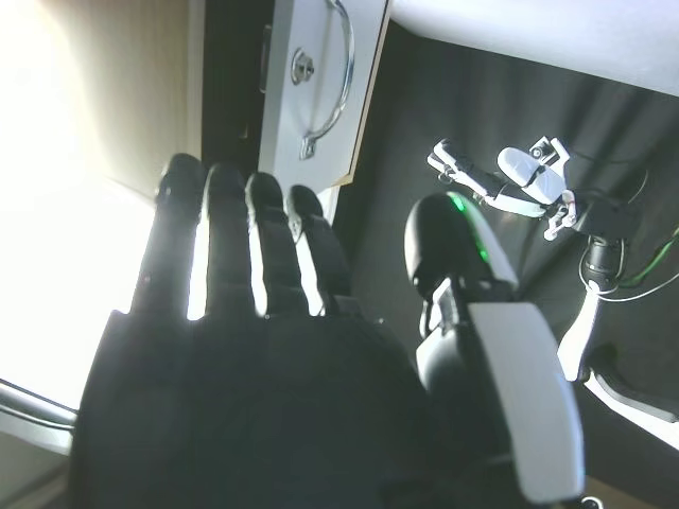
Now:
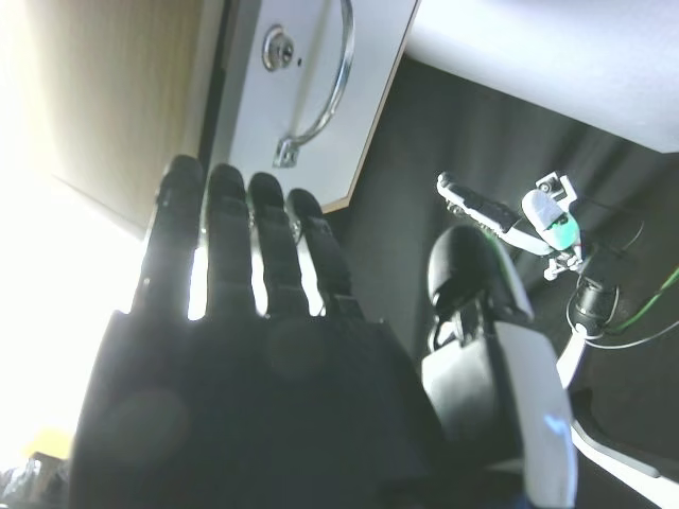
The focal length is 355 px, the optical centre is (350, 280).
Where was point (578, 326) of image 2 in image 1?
[591, 282]
